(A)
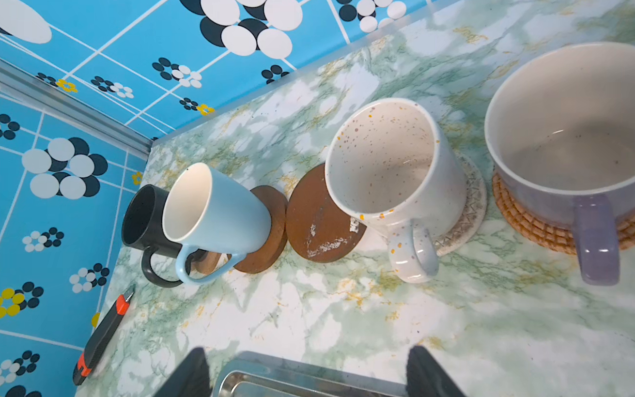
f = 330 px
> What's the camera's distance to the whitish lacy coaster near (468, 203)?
It's 280 mm away.
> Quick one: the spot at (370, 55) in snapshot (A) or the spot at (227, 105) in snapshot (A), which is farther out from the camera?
My answer is the spot at (227, 105) in snapshot (A).
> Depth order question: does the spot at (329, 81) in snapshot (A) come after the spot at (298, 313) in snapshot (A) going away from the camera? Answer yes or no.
yes
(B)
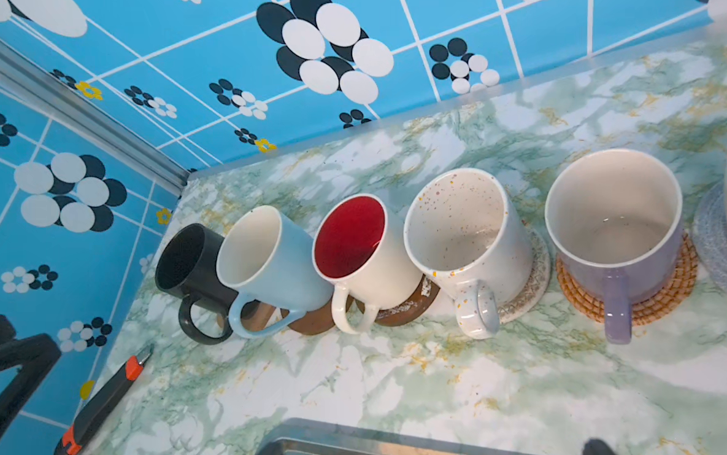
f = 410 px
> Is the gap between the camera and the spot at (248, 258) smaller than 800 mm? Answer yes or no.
yes
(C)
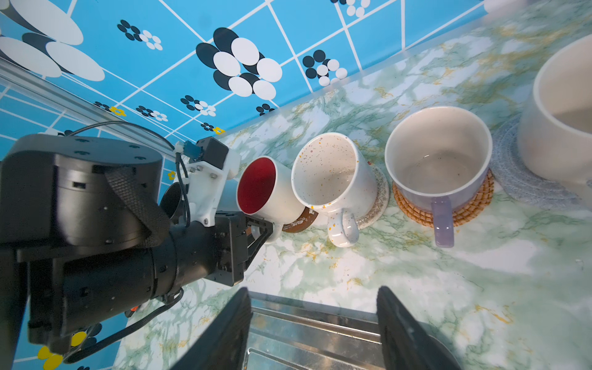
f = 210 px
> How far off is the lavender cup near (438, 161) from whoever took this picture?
261 mm, roughly.
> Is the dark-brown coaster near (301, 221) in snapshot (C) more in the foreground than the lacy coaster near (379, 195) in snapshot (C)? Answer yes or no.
no
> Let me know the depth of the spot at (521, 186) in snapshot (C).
I'd estimate 216 mm.
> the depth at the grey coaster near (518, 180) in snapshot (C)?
The depth is 219 mm.
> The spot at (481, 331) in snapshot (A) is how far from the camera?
That's 255 mm.
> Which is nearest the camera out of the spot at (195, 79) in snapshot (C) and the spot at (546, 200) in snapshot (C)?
The spot at (546, 200) in snapshot (C), I think.
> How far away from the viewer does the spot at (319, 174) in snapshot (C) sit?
I'd estimate 306 mm.
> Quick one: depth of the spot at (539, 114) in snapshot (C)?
It's about 147 mm away.
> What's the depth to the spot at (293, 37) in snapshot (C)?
Maybe 391 mm.
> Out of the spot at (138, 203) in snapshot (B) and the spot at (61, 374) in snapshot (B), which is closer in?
That would be the spot at (61, 374) in snapshot (B).
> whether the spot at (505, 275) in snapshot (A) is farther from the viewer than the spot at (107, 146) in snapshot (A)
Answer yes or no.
no
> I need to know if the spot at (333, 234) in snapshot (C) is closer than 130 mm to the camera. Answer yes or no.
no
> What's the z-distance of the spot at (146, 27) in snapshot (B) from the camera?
I'd say 614 mm.
